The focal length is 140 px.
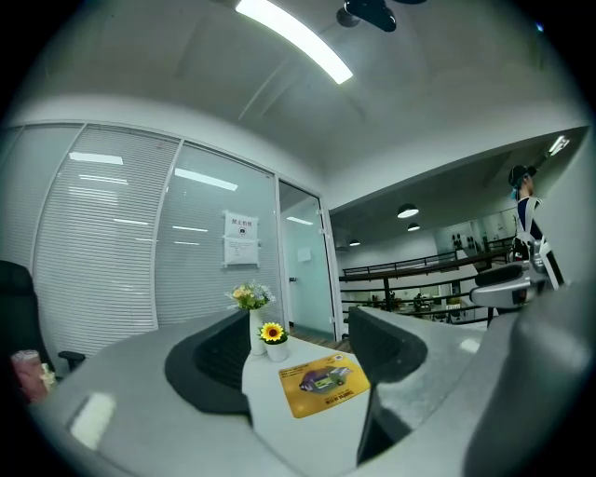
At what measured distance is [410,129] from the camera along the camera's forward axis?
1.36 meters

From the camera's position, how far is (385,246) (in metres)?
5.40

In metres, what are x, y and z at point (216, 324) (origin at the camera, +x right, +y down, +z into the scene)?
(-0.041, 0.041, 0.057)

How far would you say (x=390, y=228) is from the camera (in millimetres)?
5012

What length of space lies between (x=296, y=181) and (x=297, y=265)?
4.616 ft

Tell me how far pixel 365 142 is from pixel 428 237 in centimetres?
474.9

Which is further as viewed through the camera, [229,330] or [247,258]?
[247,258]

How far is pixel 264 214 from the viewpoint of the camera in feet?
4.68

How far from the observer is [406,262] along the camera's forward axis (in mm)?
4821

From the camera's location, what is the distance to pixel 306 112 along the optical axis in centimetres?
176.7

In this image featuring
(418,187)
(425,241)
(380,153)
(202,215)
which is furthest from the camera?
(425,241)

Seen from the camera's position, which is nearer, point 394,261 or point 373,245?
point 394,261

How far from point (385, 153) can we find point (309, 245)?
73.31 inches

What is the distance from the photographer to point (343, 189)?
217.5cm

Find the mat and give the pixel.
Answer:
(323, 383)

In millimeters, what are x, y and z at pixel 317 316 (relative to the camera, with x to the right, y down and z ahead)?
(283, 1229, 2114)

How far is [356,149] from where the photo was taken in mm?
2003

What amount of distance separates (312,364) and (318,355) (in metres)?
0.07
